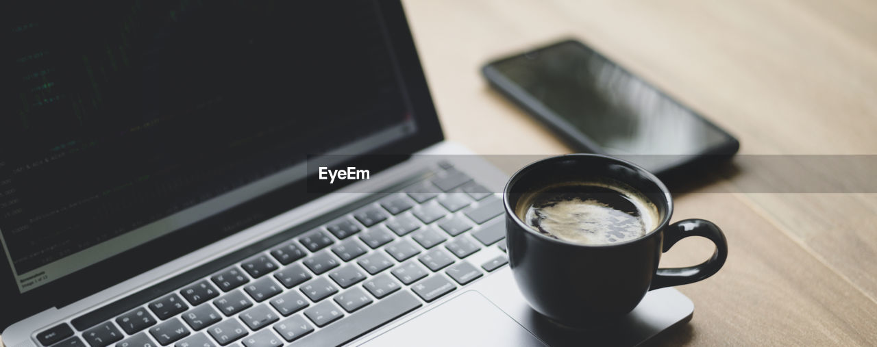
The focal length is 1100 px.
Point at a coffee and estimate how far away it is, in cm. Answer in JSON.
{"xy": [588, 211], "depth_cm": 53.8}
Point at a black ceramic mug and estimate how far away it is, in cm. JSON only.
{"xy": [598, 266], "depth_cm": 49.2}
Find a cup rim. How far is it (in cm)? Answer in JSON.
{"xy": [583, 155], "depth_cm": 54.0}
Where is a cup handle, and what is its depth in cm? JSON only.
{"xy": [697, 269], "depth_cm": 51.9}
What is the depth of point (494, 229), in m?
0.599
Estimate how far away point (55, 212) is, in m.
0.543
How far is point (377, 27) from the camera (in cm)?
62.4
